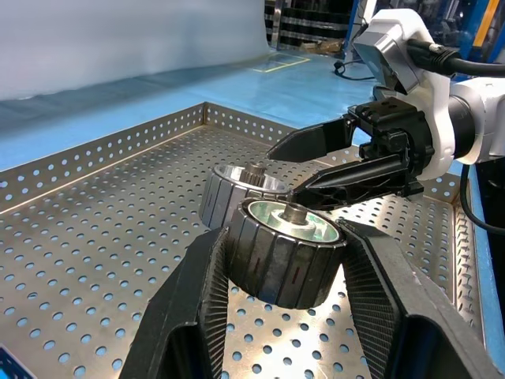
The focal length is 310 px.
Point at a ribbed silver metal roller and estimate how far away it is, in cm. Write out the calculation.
Pixel: (285, 250)
Opposite edges: (228, 237), (337, 269)
Size in pixels = √((337 - 228)² + (269 - 237)²) = 114 px
True size ≈ 3.2 cm
Distance from the camera = focal length · true size / size in pixels = 310 · 3.2 / 114 = 8.7 cm
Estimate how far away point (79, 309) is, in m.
0.216
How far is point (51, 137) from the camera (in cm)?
46.2
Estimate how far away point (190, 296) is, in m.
0.065
